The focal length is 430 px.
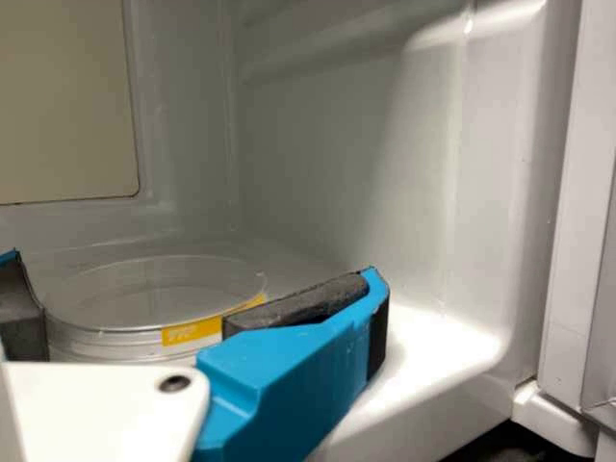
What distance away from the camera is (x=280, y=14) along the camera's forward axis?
0.261 metres

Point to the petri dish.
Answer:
[144,298]

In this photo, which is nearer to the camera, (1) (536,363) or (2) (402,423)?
(2) (402,423)

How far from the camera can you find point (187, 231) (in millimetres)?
348

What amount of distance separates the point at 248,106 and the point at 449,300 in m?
0.199

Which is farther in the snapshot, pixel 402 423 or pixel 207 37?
pixel 207 37

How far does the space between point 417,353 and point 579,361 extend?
56 mm

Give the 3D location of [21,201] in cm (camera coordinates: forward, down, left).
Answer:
(29.0, -1.8, 18.9)

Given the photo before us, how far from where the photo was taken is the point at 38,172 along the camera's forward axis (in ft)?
0.958

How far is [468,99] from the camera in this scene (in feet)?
0.541

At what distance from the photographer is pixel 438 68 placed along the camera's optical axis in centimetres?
17.4

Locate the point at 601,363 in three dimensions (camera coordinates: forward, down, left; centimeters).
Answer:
(14.8, 4.6, -10.2)

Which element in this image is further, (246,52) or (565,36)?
(246,52)

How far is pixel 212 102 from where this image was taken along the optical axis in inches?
13.28

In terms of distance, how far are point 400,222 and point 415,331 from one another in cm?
5.0

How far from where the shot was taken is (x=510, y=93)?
152 mm

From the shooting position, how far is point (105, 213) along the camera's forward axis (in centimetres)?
31.8

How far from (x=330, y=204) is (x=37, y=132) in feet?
0.659
